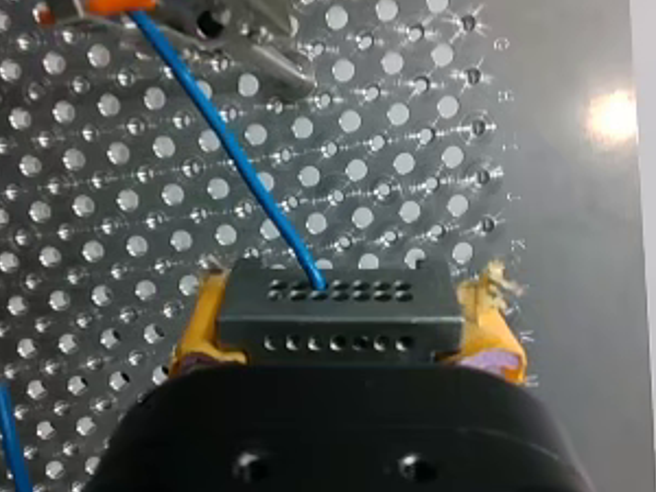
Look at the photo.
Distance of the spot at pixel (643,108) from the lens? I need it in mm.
261 mm
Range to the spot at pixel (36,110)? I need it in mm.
283 mm
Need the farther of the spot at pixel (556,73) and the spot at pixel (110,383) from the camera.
the spot at pixel (110,383)
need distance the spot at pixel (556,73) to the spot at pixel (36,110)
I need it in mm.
216 mm
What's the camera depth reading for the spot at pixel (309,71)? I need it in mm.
266 mm
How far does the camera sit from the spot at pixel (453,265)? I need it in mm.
276 mm
